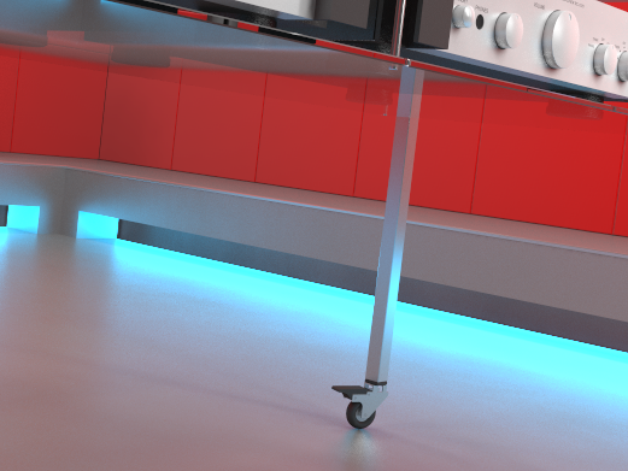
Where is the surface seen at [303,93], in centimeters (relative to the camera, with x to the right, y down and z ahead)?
(-1, -16, 118)

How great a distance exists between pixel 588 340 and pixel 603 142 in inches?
33.5

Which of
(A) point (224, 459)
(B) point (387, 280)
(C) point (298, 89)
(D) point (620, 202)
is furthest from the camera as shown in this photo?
(D) point (620, 202)

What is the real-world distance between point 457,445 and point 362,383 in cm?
37

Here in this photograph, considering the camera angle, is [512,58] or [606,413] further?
[606,413]

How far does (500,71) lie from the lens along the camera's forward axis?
0.90m

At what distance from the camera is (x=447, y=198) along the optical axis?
3.76 m

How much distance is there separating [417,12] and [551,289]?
6.55 feet

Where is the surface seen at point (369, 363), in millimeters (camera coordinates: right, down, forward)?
(83, 194, 1648)

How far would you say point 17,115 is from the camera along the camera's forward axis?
179 inches

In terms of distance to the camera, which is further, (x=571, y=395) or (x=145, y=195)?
(x=145, y=195)

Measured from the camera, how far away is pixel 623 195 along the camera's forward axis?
3.37 meters

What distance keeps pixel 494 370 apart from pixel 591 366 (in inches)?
12.2

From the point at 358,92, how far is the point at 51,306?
1487mm

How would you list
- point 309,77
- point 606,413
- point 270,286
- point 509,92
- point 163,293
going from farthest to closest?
point 270,286 > point 163,293 > point 606,413 > point 309,77 > point 509,92

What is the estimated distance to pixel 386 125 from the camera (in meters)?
3.92

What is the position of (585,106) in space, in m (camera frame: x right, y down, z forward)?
(0.22, -0.11, 0.90)

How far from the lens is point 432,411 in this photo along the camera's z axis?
1827 millimetres

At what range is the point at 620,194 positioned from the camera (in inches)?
133

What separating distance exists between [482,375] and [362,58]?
5.29ft

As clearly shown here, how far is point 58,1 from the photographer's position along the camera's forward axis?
20.5 inches

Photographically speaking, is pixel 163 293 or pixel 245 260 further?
pixel 245 260

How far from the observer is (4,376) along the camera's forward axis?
168 centimetres
